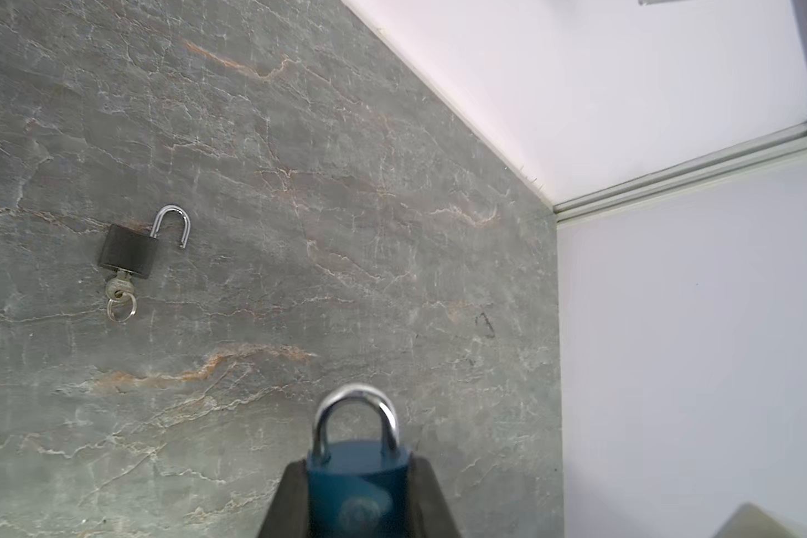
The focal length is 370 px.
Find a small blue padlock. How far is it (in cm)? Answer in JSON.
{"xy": [358, 472], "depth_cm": 8.7}
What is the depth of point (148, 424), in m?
0.26
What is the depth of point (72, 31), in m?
0.28
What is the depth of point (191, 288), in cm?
29.5
